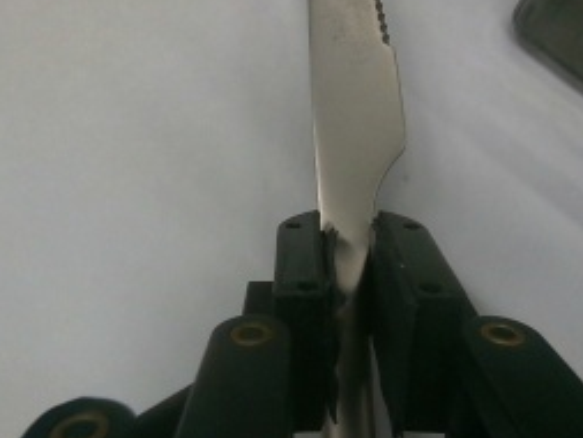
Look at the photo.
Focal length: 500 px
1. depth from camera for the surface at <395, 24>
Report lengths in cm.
around 15.7 centimeters
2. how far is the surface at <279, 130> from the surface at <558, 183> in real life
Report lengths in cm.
around 7.8 centimeters
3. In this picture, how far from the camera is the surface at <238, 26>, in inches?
around 6.2 inches
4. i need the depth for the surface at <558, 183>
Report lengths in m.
around 0.136 meters
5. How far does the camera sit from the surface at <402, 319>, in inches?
around 3.0 inches
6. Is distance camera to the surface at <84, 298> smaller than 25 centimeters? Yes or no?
yes
